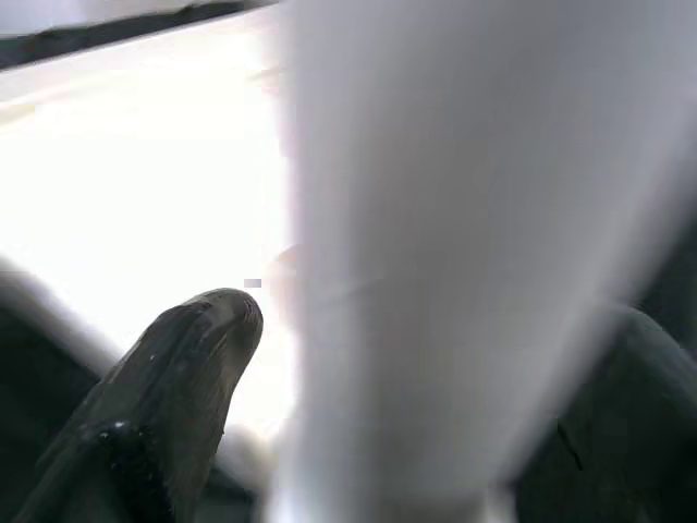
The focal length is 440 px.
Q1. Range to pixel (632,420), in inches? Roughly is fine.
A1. approximately 3 inches

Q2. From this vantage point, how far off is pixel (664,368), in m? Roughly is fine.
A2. approximately 0.07 metres

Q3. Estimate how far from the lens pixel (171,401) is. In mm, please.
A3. approximately 72 millimetres

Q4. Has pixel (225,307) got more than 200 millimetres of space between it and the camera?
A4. no

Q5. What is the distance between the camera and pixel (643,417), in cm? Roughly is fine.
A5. approximately 7 centimetres

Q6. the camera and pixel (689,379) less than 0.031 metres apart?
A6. no

